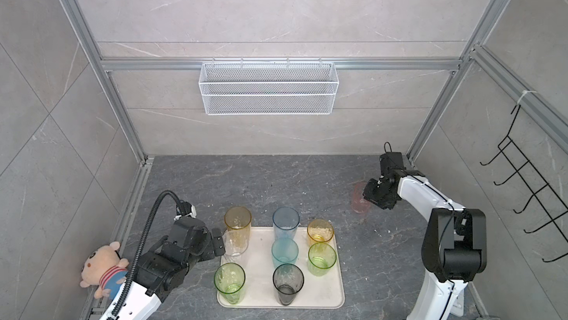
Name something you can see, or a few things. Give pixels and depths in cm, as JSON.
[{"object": "short amber plastic cup", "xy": [319, 231], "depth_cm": 97.1}, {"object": "teal plastic cup", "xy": [284, 250], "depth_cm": 91.7}, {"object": "tall green plastic cup", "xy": [229, 283], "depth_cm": 85.1}, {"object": "tall amber plastic cup", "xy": [237, 228], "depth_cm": 85.2}, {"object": "dark grey plastic cup", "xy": [288, 280], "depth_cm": 71.9}, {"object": "blue plastic cup", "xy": [286, 219], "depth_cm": 90.5}]
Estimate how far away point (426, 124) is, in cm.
113.2
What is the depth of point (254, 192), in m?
1.11
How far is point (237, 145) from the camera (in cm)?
123.5
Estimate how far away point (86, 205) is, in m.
0.86
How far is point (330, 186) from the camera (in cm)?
113.0
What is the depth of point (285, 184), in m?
1.14
